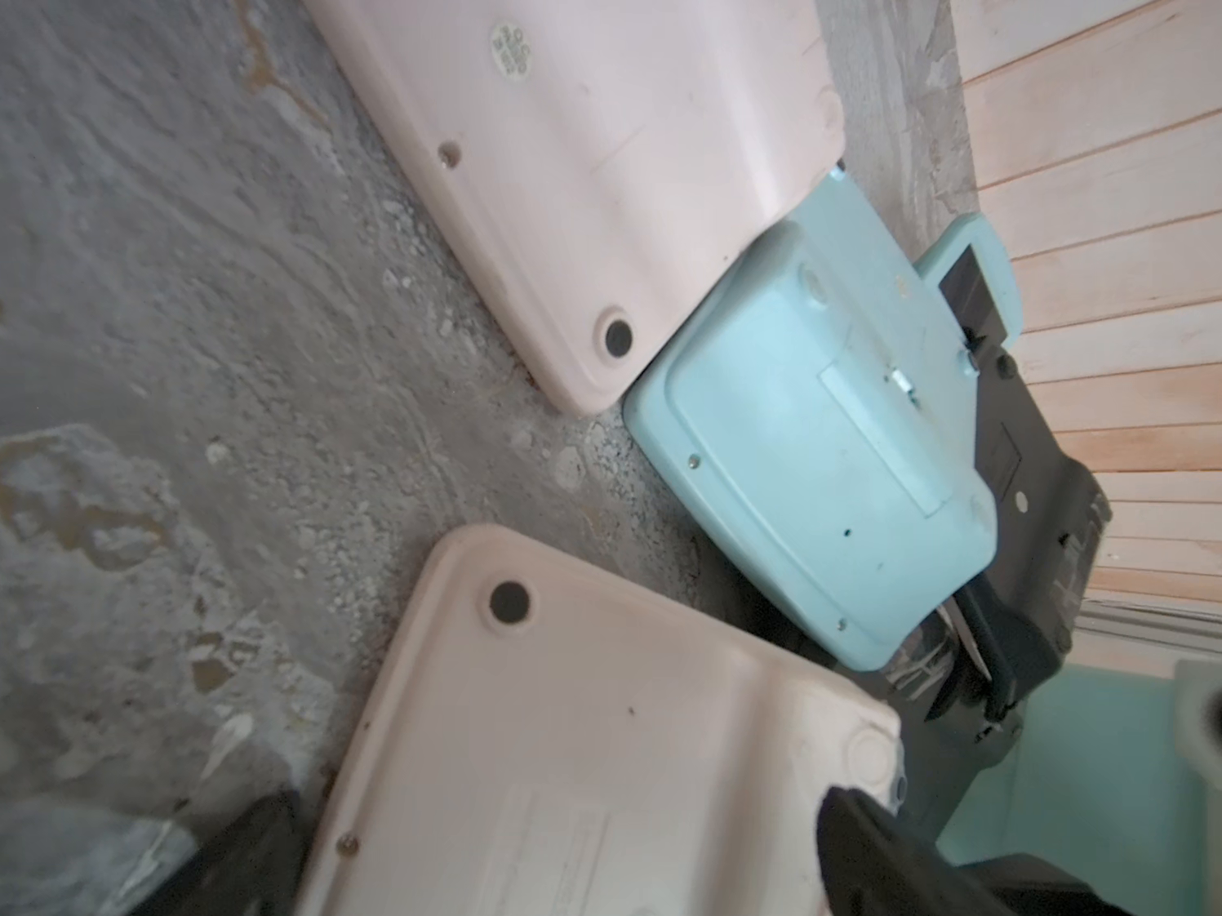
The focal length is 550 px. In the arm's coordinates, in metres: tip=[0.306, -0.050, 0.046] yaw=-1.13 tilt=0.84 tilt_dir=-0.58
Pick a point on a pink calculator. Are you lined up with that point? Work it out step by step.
Pink calculator: at (553, 763)
Going straight down, the gripper lands at: (522, 786)
Gap right in the picture ≈ 0.006 m
Gap up in the picture ≈ 0.001 m
Picture right, in the arm's axes = (cos(yaw), sin(yaw)) = (cos(-1.13), sin(-1.13)) = (0.427, -0.904)
Picture up, in the arm's axes = (-sin(yaw), cos(yaw)) = (0.904, 0.427)
Move = gap right × picture right + gap up × picture up = 0.006 × (0.427, -0.904) + 0.001 × (0.904, 0.427) = (0.003, -0.005) m
Target = tip + move = (0.306, -0.050) + (0.003, -0.005) = (0.309, -0.055) m
Distance to move = √(0.003² + (-0.005)²) = 0.006 m
Lined up (within 0.02 m)? 0.006 < 0.02, so yes
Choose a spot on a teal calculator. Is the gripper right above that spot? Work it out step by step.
Teal calculator: at (809, 476)
Going straight down, the gripper lands at: (522, 786)
Gap right in the picture ≈ 0.089 m
Gap up in the picture ≈ 0.052 m
Picture right, in the arm's axes = (cos(yaw), sin(yaw)) = (cos(-1.13), sin(-1.13)) = (0.427, -0.904)
Picture up, in the arm's axes = (-sin(yaw), cos(yaw)) = (0.904, 0.427)
Move = gap right × picture right + gap up × picture up = 0.089 × (0.427, -0.904) + 0.052 × (0.904, 0.427) = (0.085, -0.058) m
Target = tip + move = (0.306, -0.050) + (0.085, -0.058) = (0.391, -0.108) m
Distance to move = √(0.085² + (-0.058)²) = 0.103 m
Lined up (within 0.02 m)? 0.103 ≥ 0.02, so no
